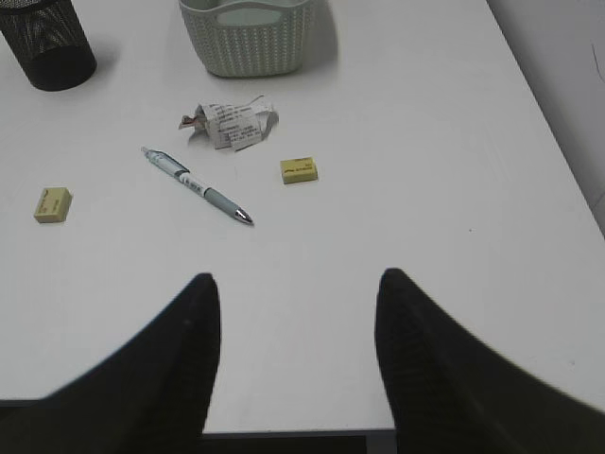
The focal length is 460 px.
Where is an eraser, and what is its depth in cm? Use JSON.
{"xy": [299, 171], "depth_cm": 43.8}
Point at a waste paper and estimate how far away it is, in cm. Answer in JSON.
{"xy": [230, 124], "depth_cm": 45.5}
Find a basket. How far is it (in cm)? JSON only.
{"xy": [251, 43], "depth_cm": 49.2}
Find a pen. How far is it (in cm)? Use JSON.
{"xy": [196, 184], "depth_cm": 43.3}
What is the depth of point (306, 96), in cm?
52.0
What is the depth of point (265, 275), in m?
0.38
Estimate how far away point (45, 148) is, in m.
0.48
